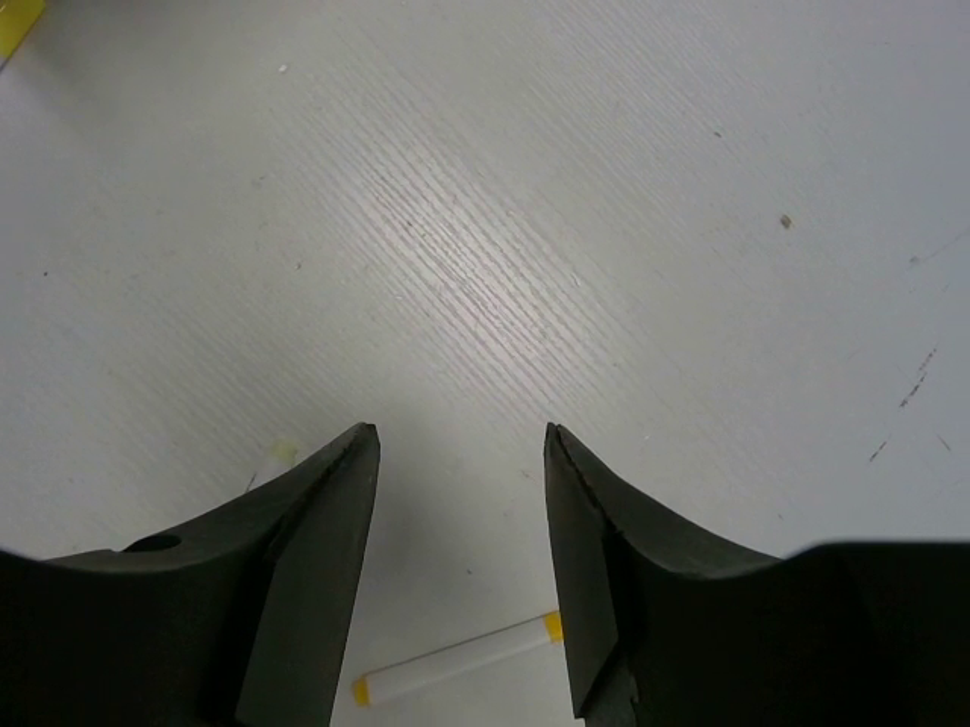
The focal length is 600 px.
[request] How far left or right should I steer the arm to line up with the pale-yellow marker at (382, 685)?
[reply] left 0.041 m
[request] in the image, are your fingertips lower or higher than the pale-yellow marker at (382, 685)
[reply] higher
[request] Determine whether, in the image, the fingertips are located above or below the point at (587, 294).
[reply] below
